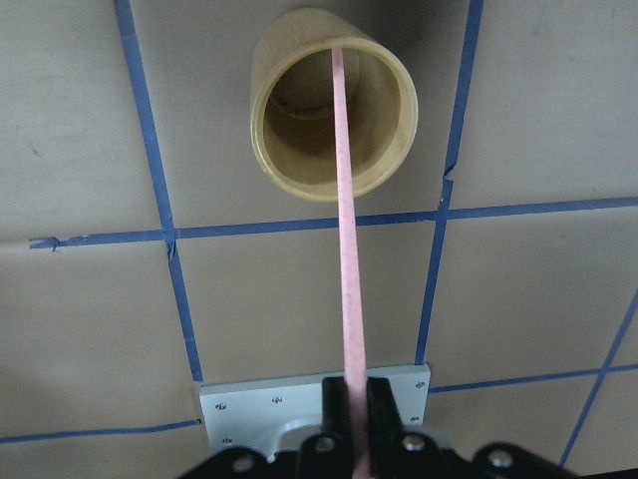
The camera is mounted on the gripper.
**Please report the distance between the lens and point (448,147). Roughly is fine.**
38 cm.

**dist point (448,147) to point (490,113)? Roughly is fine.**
4 cm.

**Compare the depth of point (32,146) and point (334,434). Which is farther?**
Point (32,146).

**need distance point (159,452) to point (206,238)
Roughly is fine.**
30 cm.

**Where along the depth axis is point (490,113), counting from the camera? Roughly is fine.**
37 cm.

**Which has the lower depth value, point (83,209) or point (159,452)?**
Point (83,209).

